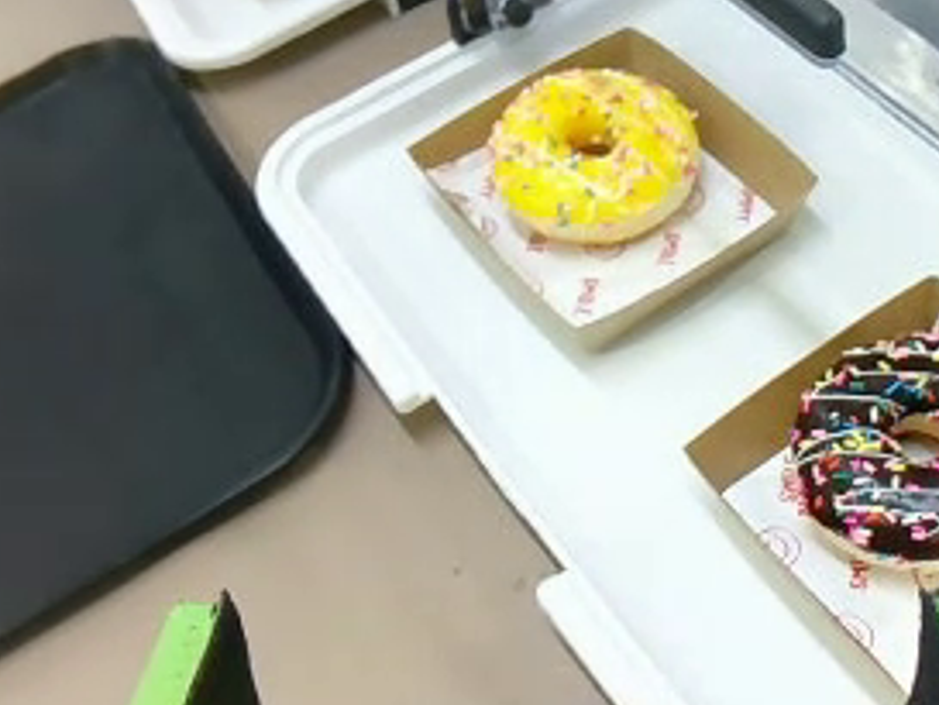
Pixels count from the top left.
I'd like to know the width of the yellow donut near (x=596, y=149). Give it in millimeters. approximately 92 mm
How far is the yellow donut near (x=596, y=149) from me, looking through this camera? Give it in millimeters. approximately 585 mm
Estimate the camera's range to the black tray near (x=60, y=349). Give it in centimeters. approximately 58.7 cm
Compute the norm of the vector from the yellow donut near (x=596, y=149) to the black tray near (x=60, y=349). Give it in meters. approximately 0.289 m
